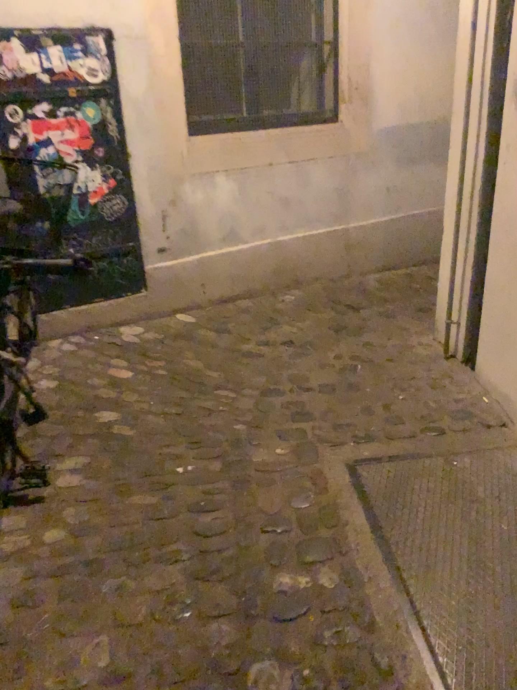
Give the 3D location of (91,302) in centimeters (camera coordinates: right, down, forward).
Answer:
(-87, -19, 297)

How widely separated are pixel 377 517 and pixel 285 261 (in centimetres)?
211

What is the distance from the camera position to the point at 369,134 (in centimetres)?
363

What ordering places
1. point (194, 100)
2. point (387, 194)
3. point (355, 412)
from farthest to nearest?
point (387, 194), point (194, 100), point (355, 412)

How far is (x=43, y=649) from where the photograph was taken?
4.52 feet

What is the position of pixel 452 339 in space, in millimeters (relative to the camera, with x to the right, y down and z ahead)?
(867, 10, 2521)

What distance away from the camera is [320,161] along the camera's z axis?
3508 mm

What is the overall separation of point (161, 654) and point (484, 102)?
82.4 inches

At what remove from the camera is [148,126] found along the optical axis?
2.86m

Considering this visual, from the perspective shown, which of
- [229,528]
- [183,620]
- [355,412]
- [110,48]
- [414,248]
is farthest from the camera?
[414,248]

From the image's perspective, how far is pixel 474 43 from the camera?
6.86ft

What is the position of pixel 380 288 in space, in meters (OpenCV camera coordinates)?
(0.79, -0.32, 3.66)

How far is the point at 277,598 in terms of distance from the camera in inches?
59.3

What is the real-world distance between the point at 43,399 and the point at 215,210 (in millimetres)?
1444

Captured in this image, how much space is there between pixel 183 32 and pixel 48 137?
927 millimetres

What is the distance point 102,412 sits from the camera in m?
2.32

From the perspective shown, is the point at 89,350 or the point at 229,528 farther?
the point at 89,350

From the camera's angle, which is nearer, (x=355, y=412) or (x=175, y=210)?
(x=355, y=412)

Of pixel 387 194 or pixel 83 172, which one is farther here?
pixel 387 194

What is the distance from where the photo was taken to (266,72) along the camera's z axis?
326 centimetres

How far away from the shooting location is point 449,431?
209 centimetres

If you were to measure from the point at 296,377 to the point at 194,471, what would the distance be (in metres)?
0.75

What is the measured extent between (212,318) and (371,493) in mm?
1605
